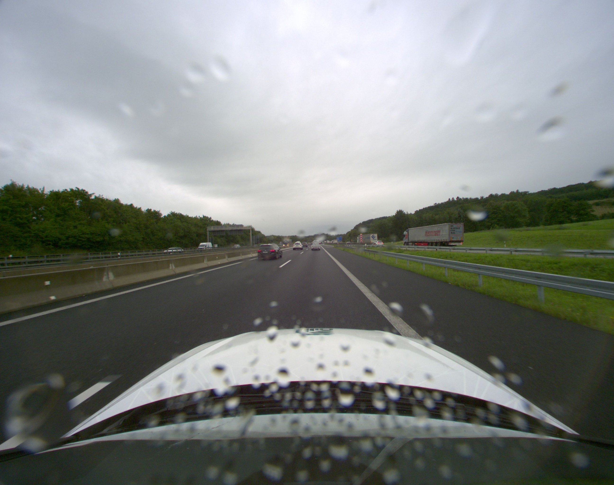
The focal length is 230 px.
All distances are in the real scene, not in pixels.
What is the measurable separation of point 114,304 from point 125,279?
3518mm

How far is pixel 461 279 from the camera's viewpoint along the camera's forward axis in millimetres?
8167

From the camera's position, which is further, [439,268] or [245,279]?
[439,268]

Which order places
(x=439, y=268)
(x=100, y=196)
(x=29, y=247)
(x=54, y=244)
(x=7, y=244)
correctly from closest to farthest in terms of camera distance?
1. (x=439, y=268)
2. (x=7, y=244)
3. (x=29, y=247)
4. (x=54, y=244)
5. (x=100, y=196)

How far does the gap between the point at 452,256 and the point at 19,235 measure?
56.9 metres

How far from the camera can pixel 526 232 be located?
3984cm

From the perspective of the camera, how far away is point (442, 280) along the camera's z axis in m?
9.07

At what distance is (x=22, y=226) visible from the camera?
36664 millimetres

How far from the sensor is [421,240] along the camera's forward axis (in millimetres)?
45947

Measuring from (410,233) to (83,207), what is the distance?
2710 inches

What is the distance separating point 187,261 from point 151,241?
60068mm

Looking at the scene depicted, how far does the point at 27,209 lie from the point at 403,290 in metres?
61.8

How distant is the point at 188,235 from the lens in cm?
7670

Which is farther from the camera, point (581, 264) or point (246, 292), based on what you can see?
point (581, 264)

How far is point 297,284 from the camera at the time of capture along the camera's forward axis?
853cm

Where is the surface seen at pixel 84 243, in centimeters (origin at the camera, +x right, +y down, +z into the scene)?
(-4243, 41, 4302)

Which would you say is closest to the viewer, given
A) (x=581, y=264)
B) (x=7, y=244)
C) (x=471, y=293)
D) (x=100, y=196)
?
(x=471, y=293)

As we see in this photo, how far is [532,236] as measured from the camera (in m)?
36.1

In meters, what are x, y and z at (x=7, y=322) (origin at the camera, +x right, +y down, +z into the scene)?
(-6.19, 1.63, 4.68)

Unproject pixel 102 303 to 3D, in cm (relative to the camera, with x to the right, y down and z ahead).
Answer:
(-549, 163, 604)

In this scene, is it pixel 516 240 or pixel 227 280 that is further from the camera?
pixel 516 240

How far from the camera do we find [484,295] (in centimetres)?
637

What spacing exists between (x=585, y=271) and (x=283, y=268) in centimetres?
1201
